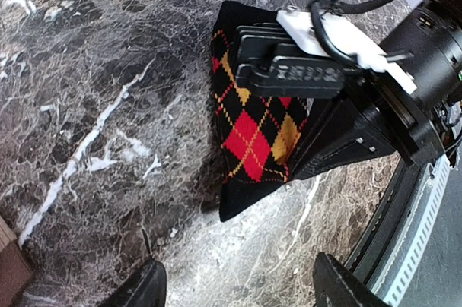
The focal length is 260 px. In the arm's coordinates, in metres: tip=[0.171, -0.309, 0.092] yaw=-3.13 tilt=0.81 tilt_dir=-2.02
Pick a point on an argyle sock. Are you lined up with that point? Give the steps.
Argyle sock: at (258, 128)
Going straight down, the gripper lands at: (189, 244)
Gap right in the image ≈ 0.047 m
Gap up in the image ≈ 0.082 m
Image right, in the arm's axes = (cos(yaw), sin(yaw)) = (cos(-3.13), sin(-3.13)) = (-1.000, -0.012)
Image up, in the arm's axes = (-sin(yaw), cos(yaw)) = (0.012, -1.000)
Move = gap right × image right + gap up × image up = 0.047 × (-1.000, -0.012) + 0.082 × (0.012, -1.000) = (-0.046, -0.083) m
New position = tip + move = (0.171, -0.309) + (-0.046, -0.083) = (0.125, -0.392) m
Distance to move = √((-0.046)² + (-0.083)²) = 0.095 m
Lined up (within 0.02 m)? 0.095 ≥ 0.02, so no
